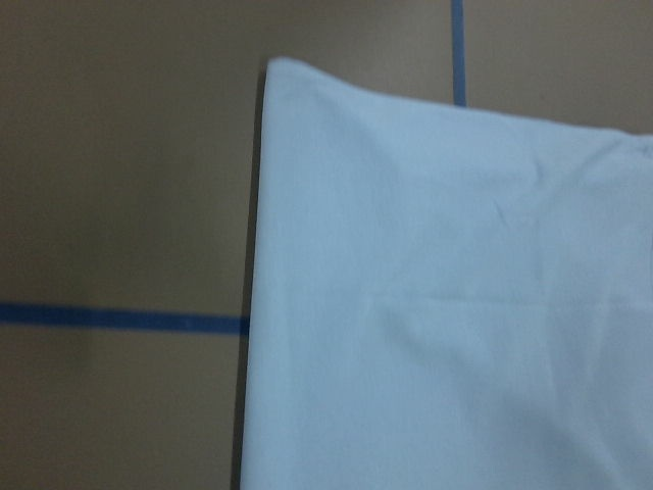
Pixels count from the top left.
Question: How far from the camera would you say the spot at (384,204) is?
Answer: 288 mm or so.

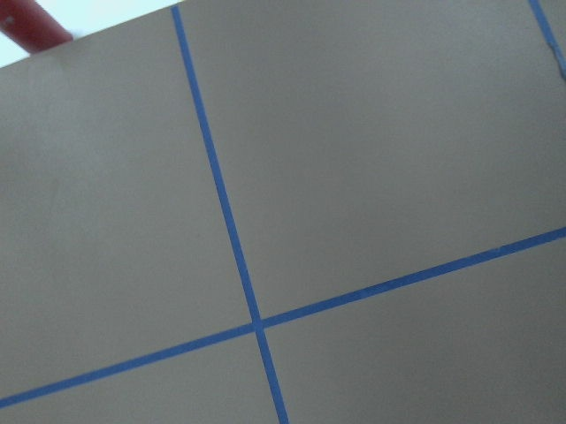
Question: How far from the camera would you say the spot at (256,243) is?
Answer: 460 mm or so.

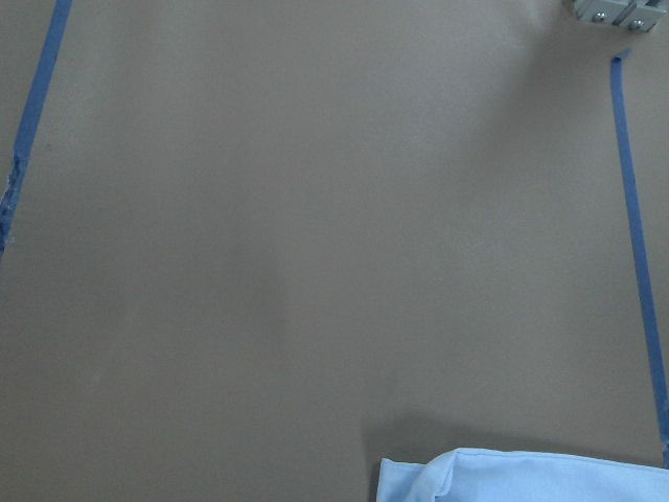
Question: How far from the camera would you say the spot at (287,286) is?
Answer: 285 mm or so.

